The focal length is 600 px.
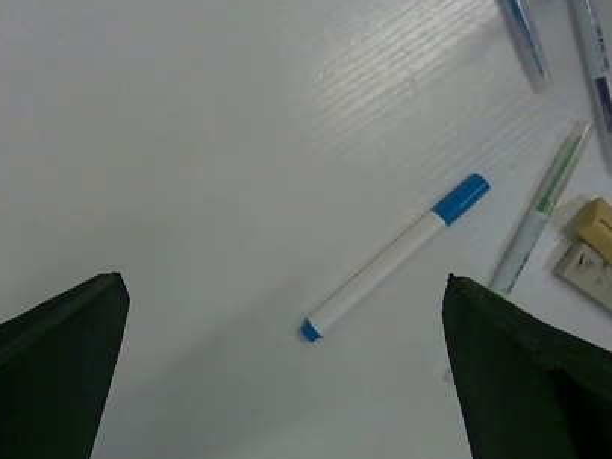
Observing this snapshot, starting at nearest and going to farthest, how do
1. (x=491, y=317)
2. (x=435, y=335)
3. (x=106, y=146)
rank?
(x=491, y=317), (x=106, y=146), (x=435, y=335)

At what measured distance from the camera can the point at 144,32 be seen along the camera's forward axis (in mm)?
291

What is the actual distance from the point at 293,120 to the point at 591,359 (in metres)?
0.228

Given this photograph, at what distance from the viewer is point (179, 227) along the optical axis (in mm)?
303

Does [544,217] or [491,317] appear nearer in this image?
[491,317]

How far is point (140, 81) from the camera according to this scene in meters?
0.294

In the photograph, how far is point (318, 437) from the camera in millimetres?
320

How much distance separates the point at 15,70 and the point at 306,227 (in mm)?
164

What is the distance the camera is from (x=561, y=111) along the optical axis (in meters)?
0.308

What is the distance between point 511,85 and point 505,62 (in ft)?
0.040

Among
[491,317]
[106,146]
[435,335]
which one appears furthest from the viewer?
[435,335]

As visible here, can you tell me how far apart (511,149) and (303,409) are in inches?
6.91

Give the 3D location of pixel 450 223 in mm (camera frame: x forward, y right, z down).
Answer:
(306, 74, -3)

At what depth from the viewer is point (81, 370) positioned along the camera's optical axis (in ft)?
0.403

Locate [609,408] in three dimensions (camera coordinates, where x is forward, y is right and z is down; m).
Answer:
(0.069, 0.036, 0.021)

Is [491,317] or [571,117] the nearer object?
[491,317]

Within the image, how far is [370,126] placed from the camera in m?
0.303

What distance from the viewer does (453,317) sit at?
0.465 ft

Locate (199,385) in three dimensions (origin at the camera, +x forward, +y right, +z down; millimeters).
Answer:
(313, -56, 82)

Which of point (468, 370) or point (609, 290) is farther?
point (609, 290)

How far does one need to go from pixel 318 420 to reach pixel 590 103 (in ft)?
0.722

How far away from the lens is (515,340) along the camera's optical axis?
0.326ft

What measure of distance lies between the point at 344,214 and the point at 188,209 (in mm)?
80
